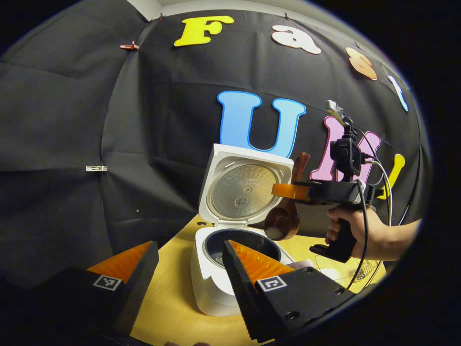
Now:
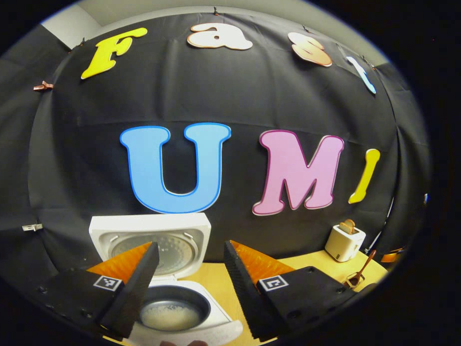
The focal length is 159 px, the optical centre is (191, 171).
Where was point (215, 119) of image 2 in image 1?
[295, 98]
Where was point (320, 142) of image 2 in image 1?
[364, 134]
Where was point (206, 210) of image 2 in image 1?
hidden
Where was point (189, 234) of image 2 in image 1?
[282, 172]
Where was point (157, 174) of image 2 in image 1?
[245, 130]
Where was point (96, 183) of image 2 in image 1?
[182, 133]
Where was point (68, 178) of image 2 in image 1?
[148, 127]
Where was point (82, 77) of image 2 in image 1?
[175, 44]
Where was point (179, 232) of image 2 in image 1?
[277, 168]
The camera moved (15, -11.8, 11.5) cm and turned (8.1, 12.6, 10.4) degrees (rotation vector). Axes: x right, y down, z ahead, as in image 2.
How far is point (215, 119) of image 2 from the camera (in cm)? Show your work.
Same point in image 1: (295, 98)
Lens distortion: too large to triangulate
Depth by eye ≈ 42.3 cm
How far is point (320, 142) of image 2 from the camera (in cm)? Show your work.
Same point in image 1: (364, 134)
Lens distortion: too large to triangulate
Depth by eye ≈ 37.9 cm
